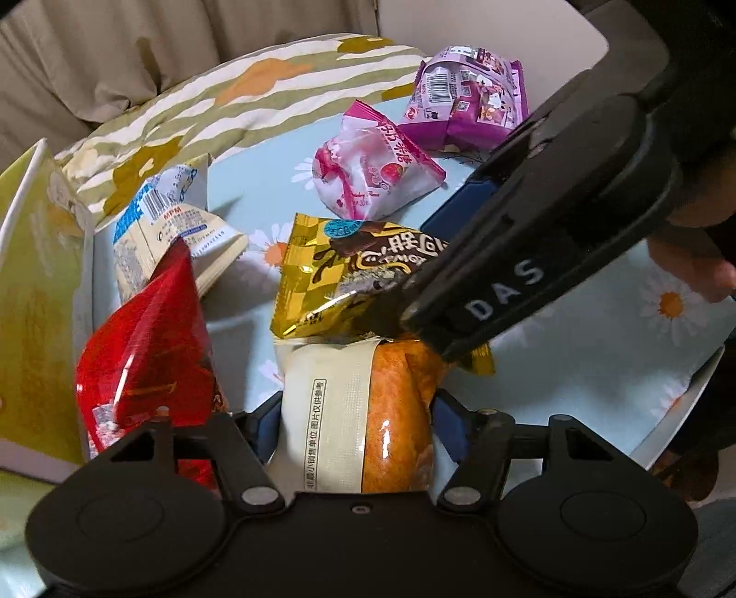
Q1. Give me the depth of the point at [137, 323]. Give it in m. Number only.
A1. 0.134

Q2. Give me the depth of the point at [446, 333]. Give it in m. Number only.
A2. 0.085

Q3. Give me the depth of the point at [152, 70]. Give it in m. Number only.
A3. 0.786

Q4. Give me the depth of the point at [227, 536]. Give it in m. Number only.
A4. 0.048

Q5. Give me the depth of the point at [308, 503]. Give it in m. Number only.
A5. 0.060

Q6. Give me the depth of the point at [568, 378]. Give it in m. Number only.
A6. 0.163

